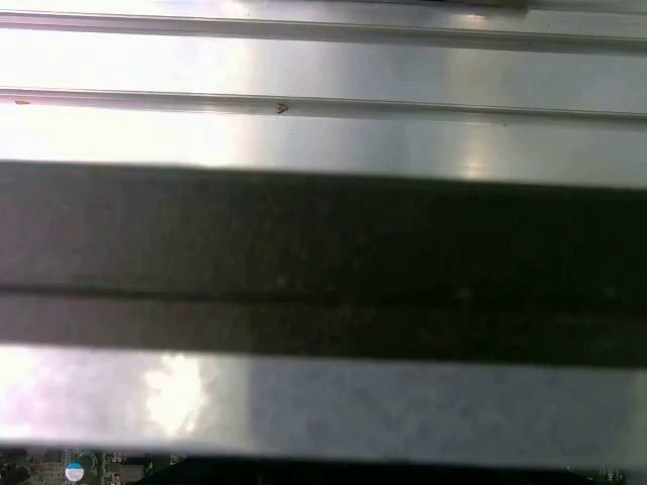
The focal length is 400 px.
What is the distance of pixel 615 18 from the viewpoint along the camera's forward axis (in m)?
0.202
